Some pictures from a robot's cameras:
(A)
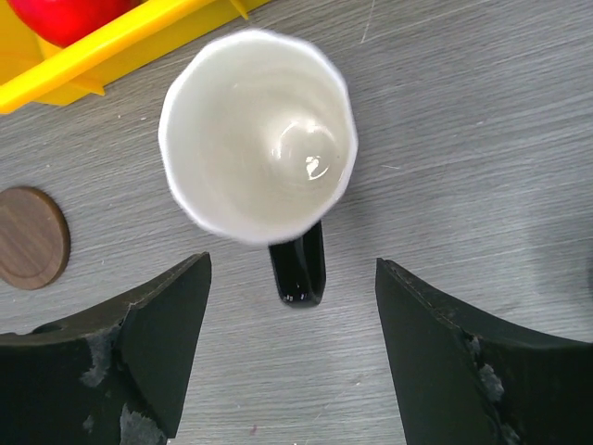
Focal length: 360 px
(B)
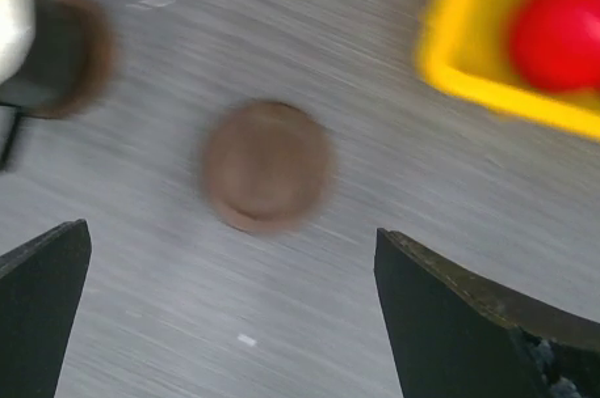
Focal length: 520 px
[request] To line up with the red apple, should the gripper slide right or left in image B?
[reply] right
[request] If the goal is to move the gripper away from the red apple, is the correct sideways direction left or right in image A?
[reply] right
